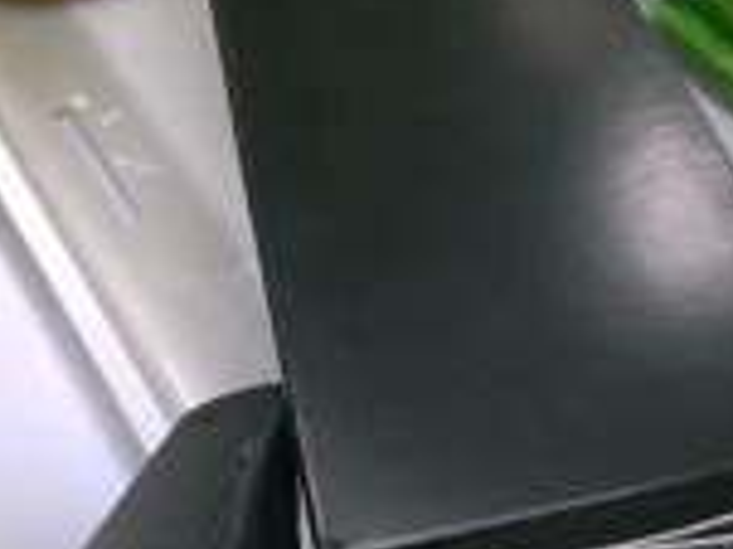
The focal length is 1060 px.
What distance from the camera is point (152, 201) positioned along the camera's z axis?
8.33 inches

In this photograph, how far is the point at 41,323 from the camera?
202mm

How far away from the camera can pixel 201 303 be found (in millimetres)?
198

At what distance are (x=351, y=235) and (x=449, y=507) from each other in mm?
28

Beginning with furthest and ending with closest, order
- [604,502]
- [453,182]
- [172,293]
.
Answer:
1. [172,293]
2. [453,182]
3. [604,502]

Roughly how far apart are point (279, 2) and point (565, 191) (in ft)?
0.159

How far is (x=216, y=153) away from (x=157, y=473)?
0.135m

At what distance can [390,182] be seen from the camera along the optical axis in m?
0.098

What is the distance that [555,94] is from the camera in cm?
10.8

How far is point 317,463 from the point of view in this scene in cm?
8.0

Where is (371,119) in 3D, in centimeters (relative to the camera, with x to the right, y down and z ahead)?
(0.1, -1.5, 10.7)

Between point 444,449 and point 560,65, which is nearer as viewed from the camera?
point 444,449

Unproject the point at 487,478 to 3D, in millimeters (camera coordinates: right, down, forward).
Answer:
(9, 15, 78)

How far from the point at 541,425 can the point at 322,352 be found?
1.9 cm

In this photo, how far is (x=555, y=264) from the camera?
0.091 metres

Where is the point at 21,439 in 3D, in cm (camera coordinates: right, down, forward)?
(-6.0, 2.9, 19.0)

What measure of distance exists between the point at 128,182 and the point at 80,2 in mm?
51

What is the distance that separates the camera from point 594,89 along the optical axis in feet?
0.354

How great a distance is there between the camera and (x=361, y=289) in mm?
90

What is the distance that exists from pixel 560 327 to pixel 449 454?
0.59 inches

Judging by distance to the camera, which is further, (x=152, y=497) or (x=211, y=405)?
(x=211, y=405)

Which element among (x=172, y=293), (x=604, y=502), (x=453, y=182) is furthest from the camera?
(x=172, y=293)

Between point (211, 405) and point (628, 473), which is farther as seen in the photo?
point (211, 405)
